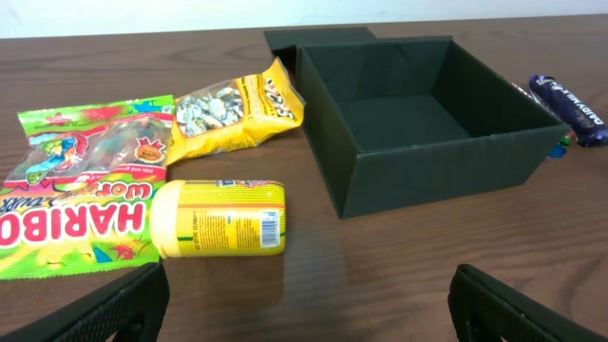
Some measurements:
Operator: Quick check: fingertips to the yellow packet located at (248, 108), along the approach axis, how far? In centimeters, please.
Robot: 24.8cm
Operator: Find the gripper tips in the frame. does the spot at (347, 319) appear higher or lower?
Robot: Lower
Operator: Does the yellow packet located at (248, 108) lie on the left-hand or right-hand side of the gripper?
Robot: Left
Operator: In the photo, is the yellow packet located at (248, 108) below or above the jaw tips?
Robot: Above
